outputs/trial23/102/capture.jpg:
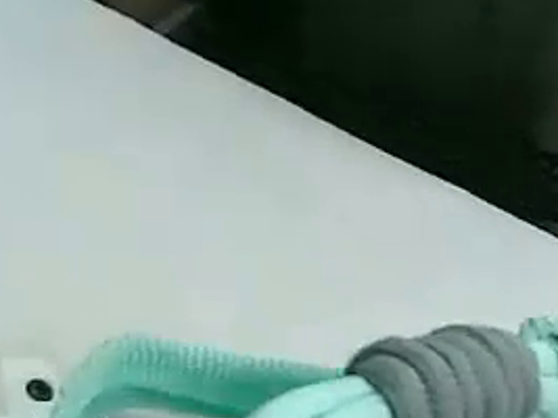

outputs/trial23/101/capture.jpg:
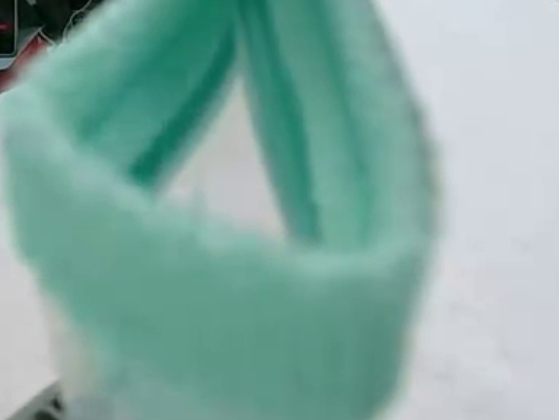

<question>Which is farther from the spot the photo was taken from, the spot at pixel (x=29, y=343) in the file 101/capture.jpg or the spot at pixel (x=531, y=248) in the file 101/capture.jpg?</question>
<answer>The spot at pixel (x=531, y=248) in the file 101/capture.jpg.</answer>
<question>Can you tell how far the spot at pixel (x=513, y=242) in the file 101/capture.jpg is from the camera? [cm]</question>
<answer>34.8 cm.</answer>
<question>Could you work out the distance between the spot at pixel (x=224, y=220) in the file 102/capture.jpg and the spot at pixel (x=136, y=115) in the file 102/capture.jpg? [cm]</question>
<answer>8.6 cm.</answer>
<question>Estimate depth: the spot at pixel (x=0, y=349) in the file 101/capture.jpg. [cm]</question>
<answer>27.5 cm.</answer>
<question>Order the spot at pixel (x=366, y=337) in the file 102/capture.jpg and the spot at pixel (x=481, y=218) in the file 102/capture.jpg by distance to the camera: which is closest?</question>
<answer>The spot at pixel (x=366, y=337) in the file 102/capture.jpg.</answer>
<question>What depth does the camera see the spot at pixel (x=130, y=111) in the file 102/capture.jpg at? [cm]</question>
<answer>52.4 cm.</answer>
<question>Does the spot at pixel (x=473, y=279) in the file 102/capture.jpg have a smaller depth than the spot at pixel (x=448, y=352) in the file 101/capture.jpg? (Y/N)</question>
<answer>N.</answer>
